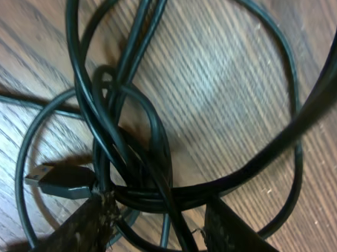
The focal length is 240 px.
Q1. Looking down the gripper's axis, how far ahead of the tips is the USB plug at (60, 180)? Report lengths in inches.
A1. 1.1 in from the fingertips.

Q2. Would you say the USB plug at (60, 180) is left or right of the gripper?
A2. Hmm, left.

